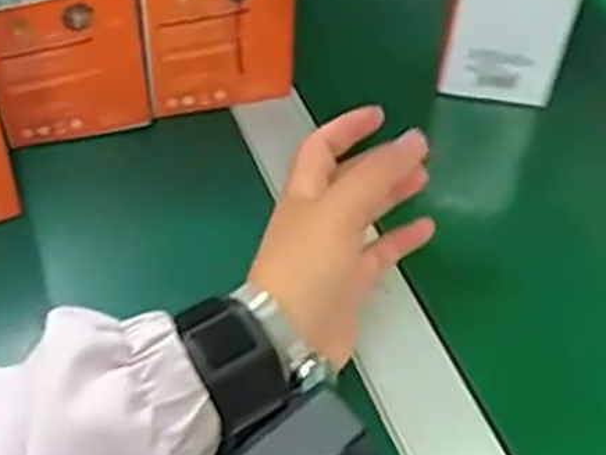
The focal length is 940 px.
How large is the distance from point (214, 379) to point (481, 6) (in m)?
0.281

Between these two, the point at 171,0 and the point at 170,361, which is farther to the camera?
the point at 171,0

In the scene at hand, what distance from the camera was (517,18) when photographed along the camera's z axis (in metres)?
0.551

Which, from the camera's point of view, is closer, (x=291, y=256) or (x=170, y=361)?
(x=170, y=361)

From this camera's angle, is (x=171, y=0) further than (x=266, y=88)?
No

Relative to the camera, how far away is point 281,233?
42.4cm

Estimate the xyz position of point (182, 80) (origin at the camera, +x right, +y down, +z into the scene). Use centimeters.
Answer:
(-7.0, -8.6, 54.8)

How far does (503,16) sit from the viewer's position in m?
0.550

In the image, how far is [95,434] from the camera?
0.349m

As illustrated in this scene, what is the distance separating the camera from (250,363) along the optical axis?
38.8 cm

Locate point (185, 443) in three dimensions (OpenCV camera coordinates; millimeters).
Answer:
(-46, 83, 369)

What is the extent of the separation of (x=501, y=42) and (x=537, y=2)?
0.032 meters

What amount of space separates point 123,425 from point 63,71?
23.5 centimetres

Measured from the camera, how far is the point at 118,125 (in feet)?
1.824

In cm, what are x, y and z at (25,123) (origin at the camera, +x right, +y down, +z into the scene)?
(-16.0, -6.0, 52.8)

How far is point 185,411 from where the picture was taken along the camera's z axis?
367 mm

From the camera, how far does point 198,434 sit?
14.66 inches

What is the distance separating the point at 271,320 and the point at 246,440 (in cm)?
5.4

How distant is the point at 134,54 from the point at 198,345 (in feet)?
0.674

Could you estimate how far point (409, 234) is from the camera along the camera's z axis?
1.597 ft

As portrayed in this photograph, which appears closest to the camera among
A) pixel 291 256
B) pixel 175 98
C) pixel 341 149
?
pixel 291 256

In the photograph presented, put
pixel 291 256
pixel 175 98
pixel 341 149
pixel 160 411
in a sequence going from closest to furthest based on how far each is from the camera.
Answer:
pixel 160 411 < pixel 291 256 < pixel 341 149 < pixel 175 98

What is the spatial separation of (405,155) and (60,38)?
199 millimetres
